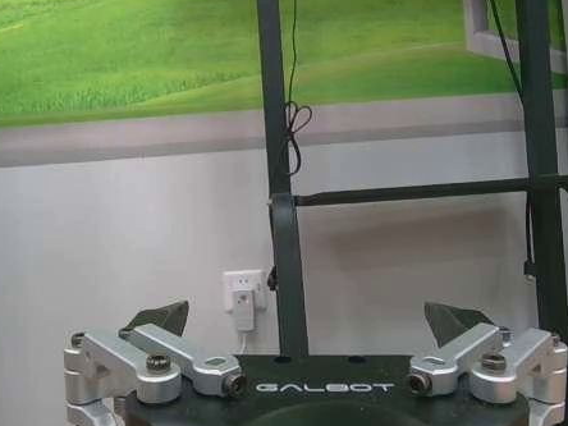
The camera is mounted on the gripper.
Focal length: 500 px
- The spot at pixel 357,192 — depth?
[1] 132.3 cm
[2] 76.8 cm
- 2
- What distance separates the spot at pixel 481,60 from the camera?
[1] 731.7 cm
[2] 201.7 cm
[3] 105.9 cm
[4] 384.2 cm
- 3
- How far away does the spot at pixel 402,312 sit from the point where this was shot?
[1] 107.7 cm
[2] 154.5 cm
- 1
